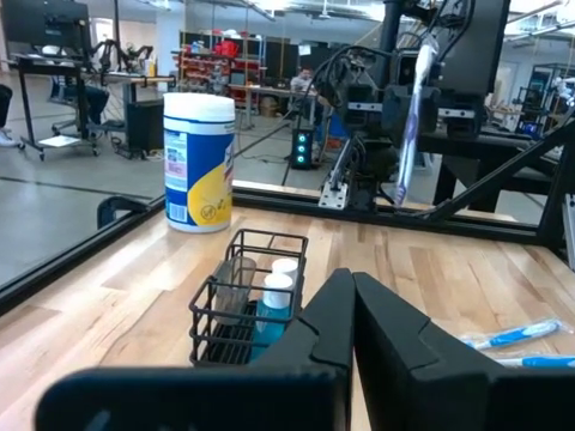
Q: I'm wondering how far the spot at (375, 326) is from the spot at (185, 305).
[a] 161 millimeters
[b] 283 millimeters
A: b
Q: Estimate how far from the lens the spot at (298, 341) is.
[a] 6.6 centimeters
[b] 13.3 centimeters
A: a
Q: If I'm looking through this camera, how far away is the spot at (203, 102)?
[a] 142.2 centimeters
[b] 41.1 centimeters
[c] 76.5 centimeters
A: b
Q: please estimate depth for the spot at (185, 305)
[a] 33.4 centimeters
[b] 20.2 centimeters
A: a
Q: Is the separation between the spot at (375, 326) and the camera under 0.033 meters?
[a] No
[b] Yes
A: a
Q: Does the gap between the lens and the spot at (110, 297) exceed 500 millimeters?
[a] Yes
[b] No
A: b
